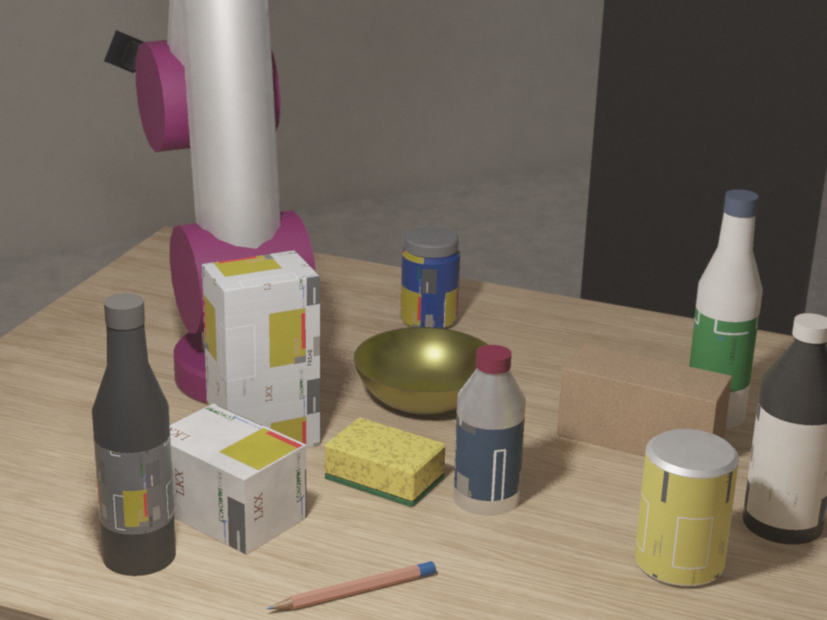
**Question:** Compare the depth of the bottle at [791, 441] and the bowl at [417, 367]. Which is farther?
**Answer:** The bowl.

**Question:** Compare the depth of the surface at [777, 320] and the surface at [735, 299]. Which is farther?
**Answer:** The surface at [777, 320].

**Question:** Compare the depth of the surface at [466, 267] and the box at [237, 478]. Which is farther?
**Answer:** The surface at [466, 267].

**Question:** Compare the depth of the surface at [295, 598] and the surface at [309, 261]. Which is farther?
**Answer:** The surface at [309, 261].

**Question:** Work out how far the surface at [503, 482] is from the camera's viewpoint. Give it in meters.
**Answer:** 1.29 m.

